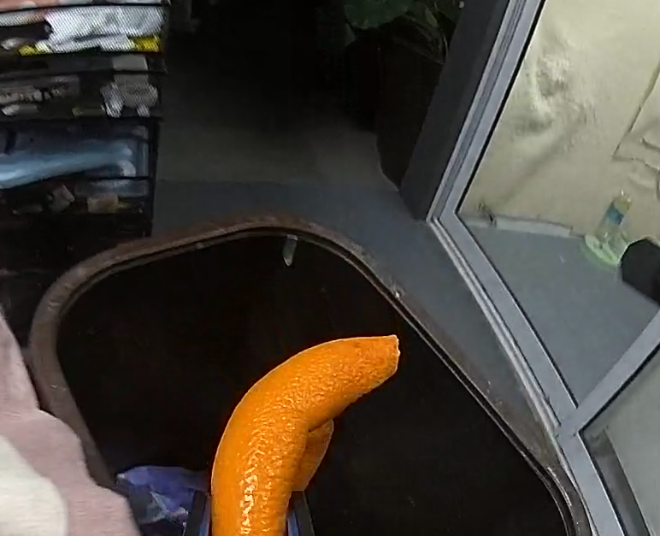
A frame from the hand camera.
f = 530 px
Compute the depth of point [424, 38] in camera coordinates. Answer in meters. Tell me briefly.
I'd say 1.90 m.
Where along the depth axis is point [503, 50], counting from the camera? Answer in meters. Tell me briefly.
Depth: 1.31 m.
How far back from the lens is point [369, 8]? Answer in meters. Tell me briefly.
Estimated at 1.77 m.
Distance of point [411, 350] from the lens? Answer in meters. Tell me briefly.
0.31 m or so.
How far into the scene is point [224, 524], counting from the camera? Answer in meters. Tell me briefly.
0.09 m.
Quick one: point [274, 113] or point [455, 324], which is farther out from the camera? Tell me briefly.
Point [274, 113], by depth.
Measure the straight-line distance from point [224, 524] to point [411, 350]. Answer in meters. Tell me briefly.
Somewhere around 0.22 m.
